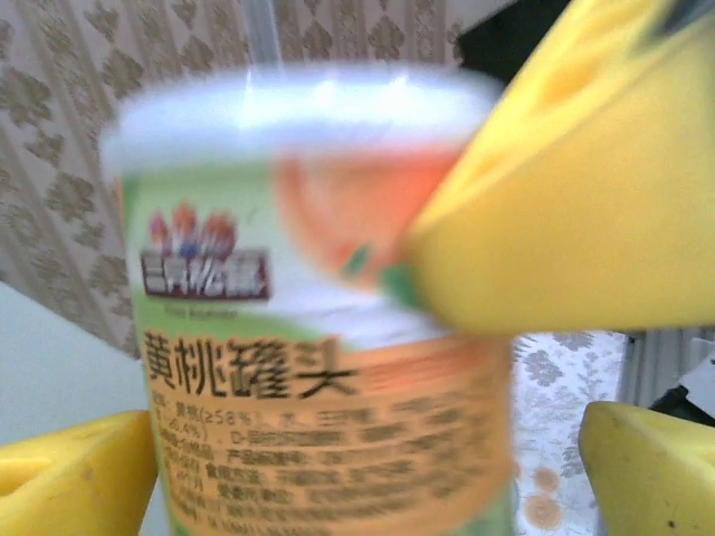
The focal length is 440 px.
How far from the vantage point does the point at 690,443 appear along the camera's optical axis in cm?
7.0

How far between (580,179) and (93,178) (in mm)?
732

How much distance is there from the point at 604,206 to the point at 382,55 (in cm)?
76.7

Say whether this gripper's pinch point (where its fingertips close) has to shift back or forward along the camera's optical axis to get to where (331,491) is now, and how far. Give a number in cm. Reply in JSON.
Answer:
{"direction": "back", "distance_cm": 3.4}

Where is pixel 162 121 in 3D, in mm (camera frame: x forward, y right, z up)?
(55, -25, 19)

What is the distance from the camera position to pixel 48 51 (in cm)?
55.4

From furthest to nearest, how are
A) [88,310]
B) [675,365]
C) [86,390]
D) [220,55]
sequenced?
[220,55] > [88,310] > [675,365] > [86,390]

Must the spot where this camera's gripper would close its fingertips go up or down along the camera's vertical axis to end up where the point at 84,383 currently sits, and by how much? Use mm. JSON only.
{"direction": "down", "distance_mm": 24}

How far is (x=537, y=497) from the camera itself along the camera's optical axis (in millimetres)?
493

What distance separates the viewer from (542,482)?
19.98 inches

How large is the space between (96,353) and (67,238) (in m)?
0.484

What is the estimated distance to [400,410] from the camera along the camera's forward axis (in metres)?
0.060

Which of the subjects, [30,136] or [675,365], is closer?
[30,136]

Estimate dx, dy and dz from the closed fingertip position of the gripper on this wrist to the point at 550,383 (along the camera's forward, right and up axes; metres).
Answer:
(0.534, 0.272, -0.132)

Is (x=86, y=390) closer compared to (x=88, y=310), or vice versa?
(x=86, y=390)

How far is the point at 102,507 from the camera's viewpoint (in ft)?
0.250

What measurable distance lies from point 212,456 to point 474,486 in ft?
0.131

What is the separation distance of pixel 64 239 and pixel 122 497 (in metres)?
0.665

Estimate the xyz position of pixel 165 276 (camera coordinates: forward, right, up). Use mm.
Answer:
(60, -27, -1)

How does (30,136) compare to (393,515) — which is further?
(30,136)

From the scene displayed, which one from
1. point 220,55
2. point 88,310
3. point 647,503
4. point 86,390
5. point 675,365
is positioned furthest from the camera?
point 220,55

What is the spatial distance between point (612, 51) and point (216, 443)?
0.072 metres

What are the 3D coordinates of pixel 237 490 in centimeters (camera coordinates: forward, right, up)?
(6.2, -1.8, -3.2)

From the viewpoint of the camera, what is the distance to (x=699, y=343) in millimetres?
657

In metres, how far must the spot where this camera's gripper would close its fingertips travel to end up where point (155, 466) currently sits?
0.047

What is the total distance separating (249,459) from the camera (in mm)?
61

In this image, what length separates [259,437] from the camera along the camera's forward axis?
0.060 m
